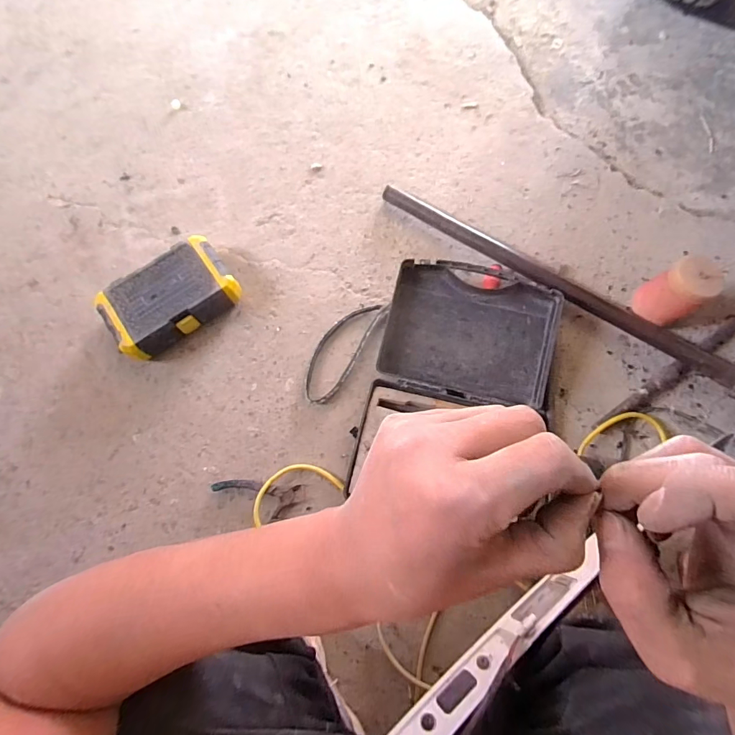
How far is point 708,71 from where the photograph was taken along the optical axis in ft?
3.190

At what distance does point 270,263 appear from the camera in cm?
82.6

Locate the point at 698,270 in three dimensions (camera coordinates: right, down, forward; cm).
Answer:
(55.8, -16.4, 66.9)

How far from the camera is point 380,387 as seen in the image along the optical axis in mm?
706

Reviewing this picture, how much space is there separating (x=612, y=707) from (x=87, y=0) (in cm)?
180.8

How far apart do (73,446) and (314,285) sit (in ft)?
1.797

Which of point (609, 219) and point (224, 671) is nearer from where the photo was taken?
point (224, 671)

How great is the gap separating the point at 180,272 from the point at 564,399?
755 mm

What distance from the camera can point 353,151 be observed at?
35.94 inches

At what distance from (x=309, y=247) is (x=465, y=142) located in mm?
445

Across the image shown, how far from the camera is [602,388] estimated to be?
745 mm

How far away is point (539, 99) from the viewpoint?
3.184 ft

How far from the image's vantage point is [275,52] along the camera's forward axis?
1006mm

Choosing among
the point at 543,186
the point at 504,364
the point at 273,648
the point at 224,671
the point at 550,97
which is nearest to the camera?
the point at 224,671

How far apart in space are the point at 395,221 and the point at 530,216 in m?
0.293

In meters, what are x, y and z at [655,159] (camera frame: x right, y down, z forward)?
(0.661, -0.477, 0.910)

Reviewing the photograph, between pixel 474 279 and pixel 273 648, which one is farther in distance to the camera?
pixel 474 279

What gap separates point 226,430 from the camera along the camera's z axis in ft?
2.397

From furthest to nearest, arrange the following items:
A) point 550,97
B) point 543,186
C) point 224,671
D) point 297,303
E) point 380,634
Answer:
1. point 550,97
2. point 543,186
3. point 297,303
4. point 380,634
5. point 224,671

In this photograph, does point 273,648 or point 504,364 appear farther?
point 504,364

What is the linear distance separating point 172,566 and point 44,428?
0.732 metres

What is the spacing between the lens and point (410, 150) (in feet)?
2.985

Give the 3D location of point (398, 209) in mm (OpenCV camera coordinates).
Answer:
(68, -343, 863)
